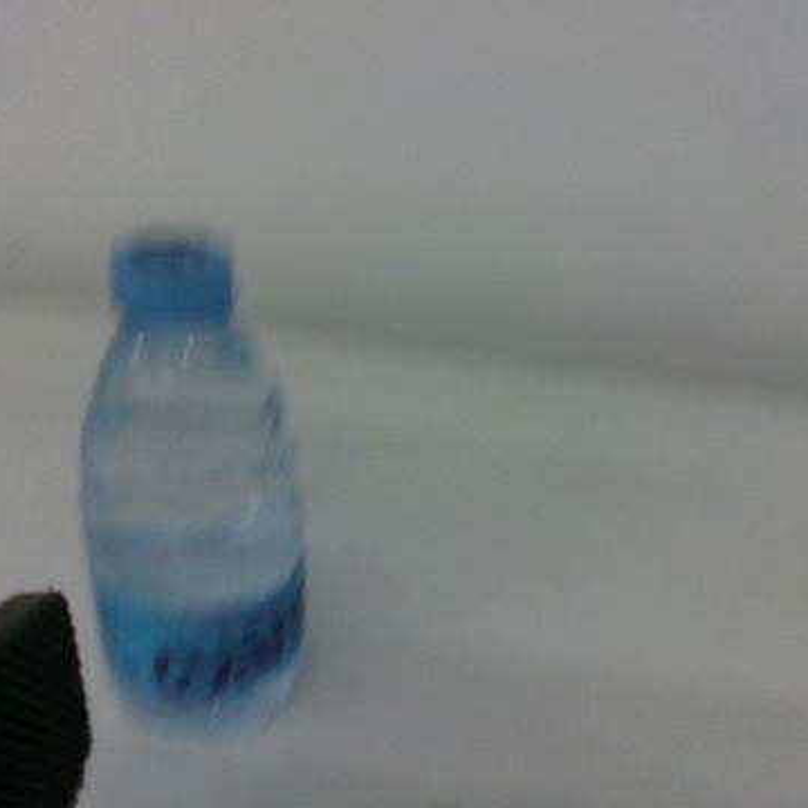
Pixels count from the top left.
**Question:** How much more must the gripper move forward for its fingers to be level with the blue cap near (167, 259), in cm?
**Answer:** 15.4 cm

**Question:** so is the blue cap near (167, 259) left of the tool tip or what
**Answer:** yep

